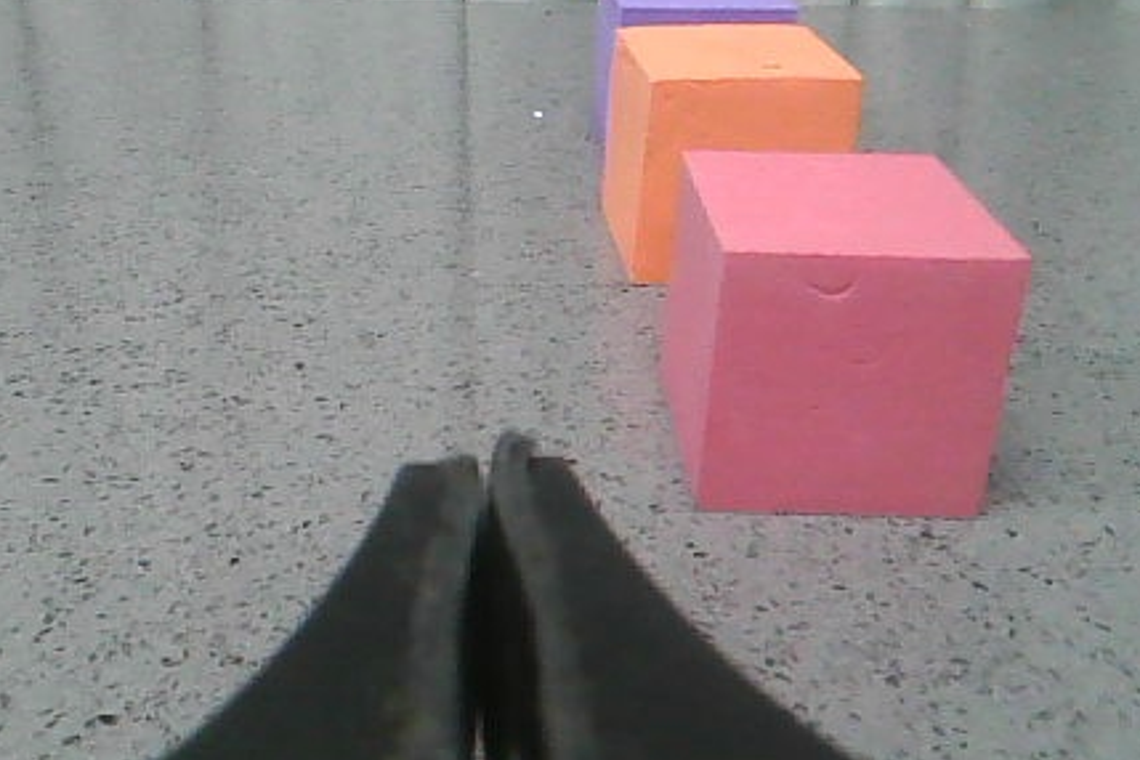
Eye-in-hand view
narrower than 10 cm, the pink cube at pixel (x=846, y=290)?
[A] No [B] Yes

B

Which is further off, the orange cube at pixel (x=729, y=89) or the pink cube at pixel (x=846, y=290)?
[A] the orange cube [B] the pink cube

A

